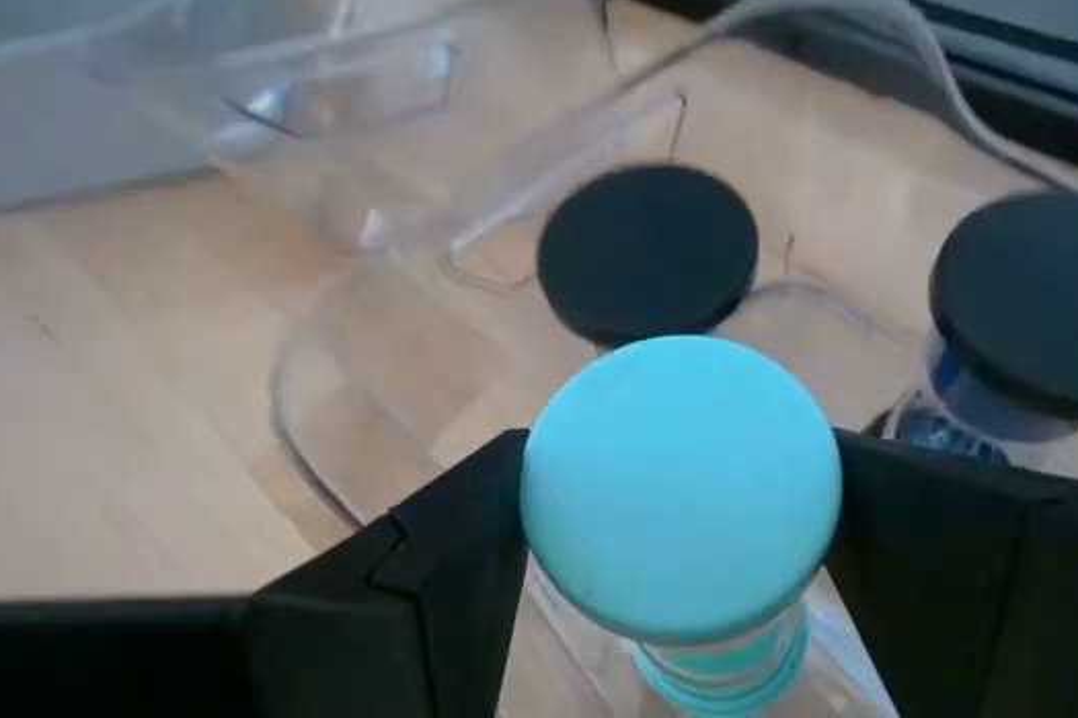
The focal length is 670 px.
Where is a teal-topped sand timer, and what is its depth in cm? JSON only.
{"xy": [680, 495], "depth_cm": 8.6}
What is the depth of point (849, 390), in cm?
22.3
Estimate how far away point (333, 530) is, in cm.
22.7
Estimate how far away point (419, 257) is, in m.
0.284
